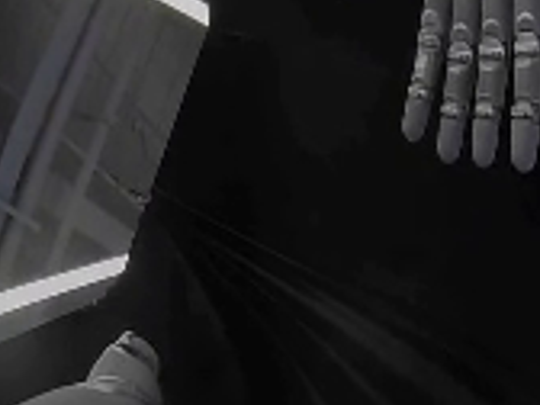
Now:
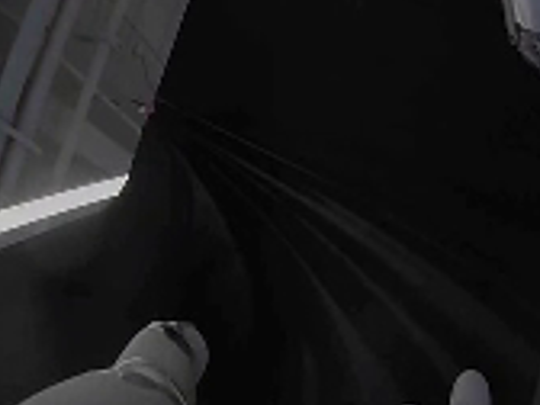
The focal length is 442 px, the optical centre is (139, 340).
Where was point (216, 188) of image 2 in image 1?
[212, 284]
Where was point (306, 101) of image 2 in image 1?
[303, 195]
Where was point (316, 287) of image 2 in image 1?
[311, 391]
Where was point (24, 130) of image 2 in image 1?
[23, 208]
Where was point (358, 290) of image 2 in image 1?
[353, 394]
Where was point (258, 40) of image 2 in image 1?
[255, 132]
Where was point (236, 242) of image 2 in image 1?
[231, 343]
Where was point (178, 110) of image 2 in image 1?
[175, 202]
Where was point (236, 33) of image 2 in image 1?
[232, 125]
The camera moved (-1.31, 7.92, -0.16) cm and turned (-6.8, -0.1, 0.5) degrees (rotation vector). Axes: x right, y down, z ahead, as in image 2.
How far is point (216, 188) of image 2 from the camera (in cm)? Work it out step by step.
Match in image 1: (212, 284)
Lens distortion: too large to triangulate
Depth by eye ≈ 135.4 cm
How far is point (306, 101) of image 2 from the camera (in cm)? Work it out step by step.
Match in image 1: (303, 195)
Lens distortion: too large to triangulate
Depth by eye ≈ 124.4 cm
